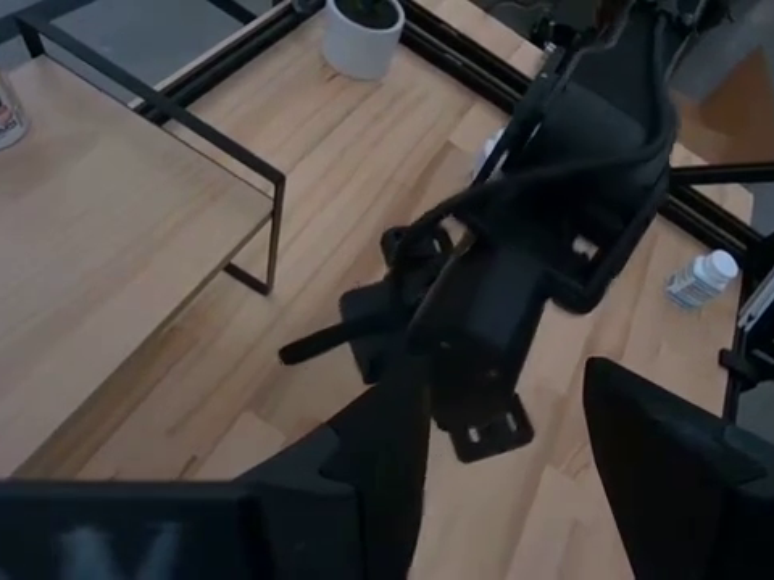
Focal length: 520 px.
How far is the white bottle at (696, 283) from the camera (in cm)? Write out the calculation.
Real span ~ 9.2 cm
Opposite edges: (673, 301), (733, 257)
Apparent span = sqrt((733 - 673)**2 + (301 - 257)**2) = 74 px
Depth = focal length * real span / apparent span = 520 * 9.2 / 74 = 64.6 cm
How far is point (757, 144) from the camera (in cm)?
174.7
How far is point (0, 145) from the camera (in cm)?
32.6
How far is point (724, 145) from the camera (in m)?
1.862
